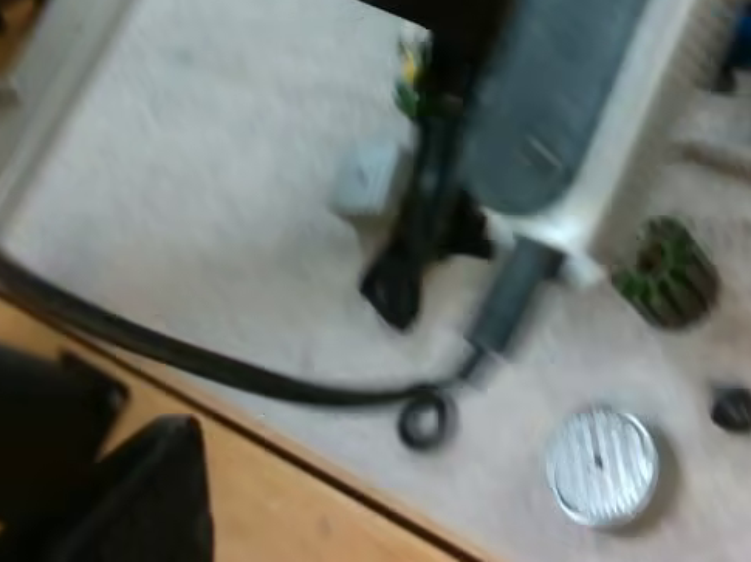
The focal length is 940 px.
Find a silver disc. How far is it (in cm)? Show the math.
Location: (601, 466)
Edge pixels: (598, 405), (606, 526)
Apparent size = √((606 - 598)² + (526 - 405)²) = 121 px
Physical size ≈ 4.9 cm
Depth = focal length · physical size / apparent size = 940 · 4.9 / 121 = 38.1 cm
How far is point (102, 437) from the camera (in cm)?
57.5
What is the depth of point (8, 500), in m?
0.537
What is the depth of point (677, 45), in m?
0.152
